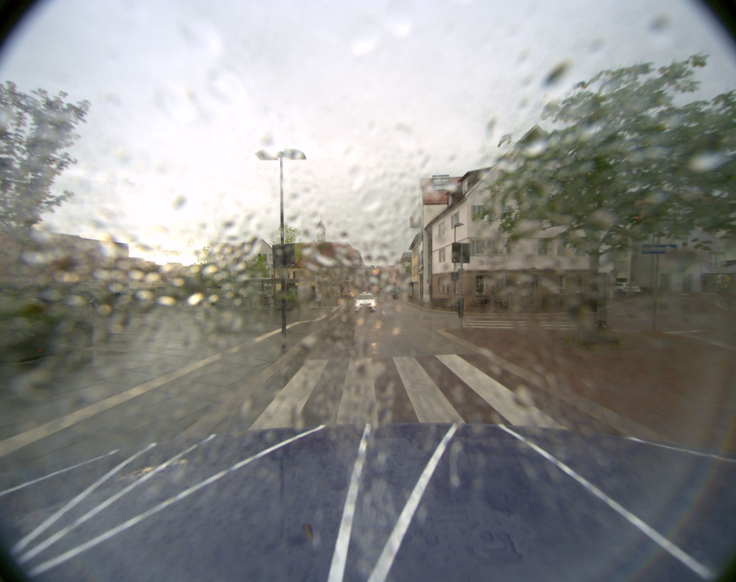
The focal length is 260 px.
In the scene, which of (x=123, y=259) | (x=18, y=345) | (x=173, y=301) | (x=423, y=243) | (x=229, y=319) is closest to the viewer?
(x=18, y=345)

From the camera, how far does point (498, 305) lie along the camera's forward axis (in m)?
18.9

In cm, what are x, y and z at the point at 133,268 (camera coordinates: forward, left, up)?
(4794, 4376, 472)

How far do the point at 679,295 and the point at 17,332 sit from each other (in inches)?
2216

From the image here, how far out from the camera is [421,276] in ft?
118

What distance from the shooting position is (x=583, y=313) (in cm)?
668

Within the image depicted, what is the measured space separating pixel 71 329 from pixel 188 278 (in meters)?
53.4

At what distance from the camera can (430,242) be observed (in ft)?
102

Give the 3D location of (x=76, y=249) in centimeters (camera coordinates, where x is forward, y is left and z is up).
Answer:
(3881, 4395, 660)

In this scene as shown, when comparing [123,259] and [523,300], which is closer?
[523,300]

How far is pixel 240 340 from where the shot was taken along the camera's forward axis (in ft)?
29.4

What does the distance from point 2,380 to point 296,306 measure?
16644 millimetres

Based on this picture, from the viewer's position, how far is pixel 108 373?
207 inches

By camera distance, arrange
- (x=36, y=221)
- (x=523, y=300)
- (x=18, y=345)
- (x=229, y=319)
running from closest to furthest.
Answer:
1. (x=18, y=345)
2. (x=36, y=221)
3. (x=229, y=319)
4. (x=523, y=300)

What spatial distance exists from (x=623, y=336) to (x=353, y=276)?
35874 mm

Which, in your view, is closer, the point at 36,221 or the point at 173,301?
the point at 36,221

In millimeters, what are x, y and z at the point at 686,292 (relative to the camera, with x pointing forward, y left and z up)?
(34570, -42441, 148)

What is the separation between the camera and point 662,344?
23.6 ft

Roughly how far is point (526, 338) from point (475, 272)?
11260mm

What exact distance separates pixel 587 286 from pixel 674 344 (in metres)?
3.06

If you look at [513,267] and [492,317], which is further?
[513,267]

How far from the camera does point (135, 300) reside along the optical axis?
3635 centimetres

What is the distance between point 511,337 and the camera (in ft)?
29.4
